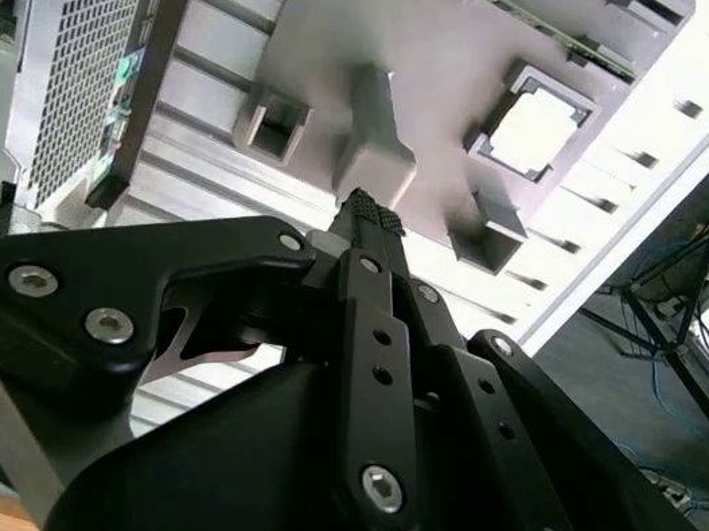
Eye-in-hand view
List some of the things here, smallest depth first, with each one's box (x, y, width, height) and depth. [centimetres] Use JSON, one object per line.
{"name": "gray plastic block", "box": [334, 65, 83, 143], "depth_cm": 22.0}
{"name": "white square chip", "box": [490, 87, 89, 86], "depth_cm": 33.3}
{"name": "gray plastic block", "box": [233, 85, 79, 79], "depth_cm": 34.3}
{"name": "gray plastic block", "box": [449, 192, 78, 82], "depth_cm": 35.2}

